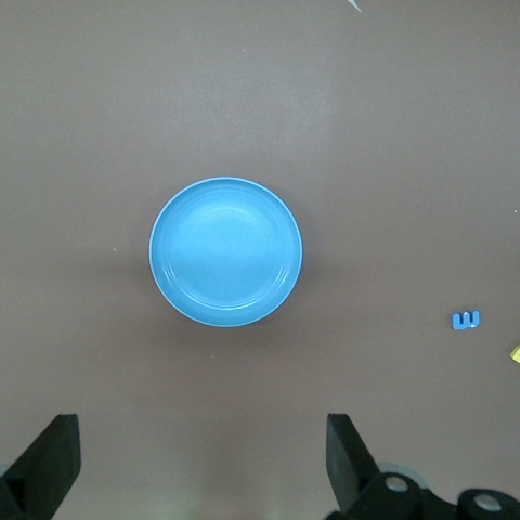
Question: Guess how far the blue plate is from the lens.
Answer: Approx. 56.3 centimetres

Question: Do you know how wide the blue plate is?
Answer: Approx. 20.0 centimetres

